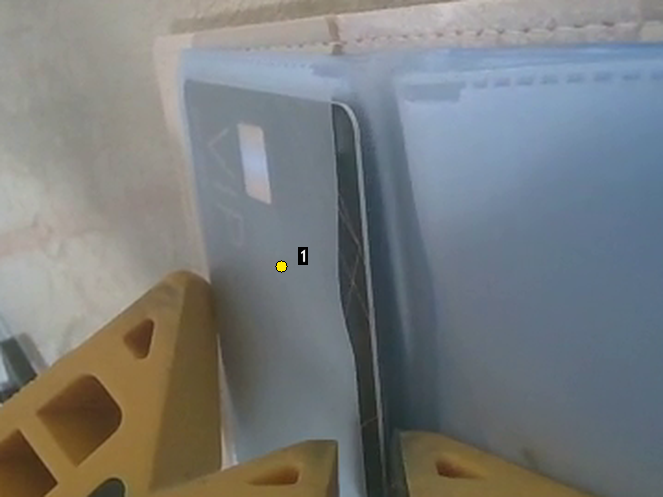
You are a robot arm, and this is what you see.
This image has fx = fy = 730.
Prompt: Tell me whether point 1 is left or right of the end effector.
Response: left

